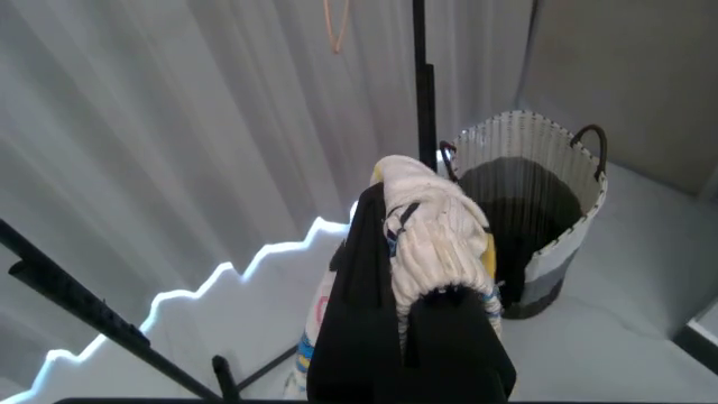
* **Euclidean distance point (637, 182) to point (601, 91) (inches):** 14.4
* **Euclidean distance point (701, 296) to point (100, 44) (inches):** 66.2
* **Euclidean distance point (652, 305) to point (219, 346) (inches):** 50.8
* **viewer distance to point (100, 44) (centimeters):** 82.5
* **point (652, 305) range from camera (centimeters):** 102.8
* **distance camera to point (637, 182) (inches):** 52.9
